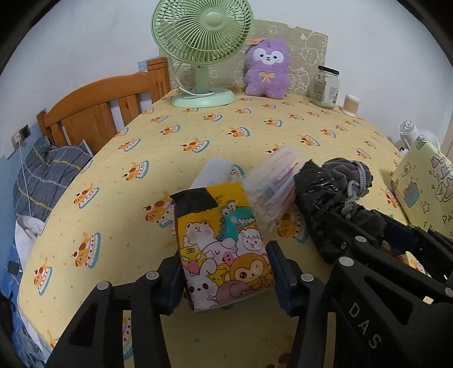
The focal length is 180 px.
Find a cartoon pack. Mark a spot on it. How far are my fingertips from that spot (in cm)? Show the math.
Where the fingertips would meet: pixel (228, 243), depth ≈ 13.1 cm
Cartoon pack: pixel (224, 243), depth ≈ 9.3 cm
Forward = object depth - fingertip depth = 9.3 - 13.1 = -3.8 cm
Right of the fingertips ≈ -0.2 cm
Down from the fingertips ≈ -1.0 cm
Straight-line distance = √(forward² + right² + down²) = √((-3.8)² + (-0.2)² + (-1.0)²) = 3.9 cm
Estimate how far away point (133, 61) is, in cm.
42.7
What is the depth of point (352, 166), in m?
0.150
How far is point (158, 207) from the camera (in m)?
0.155
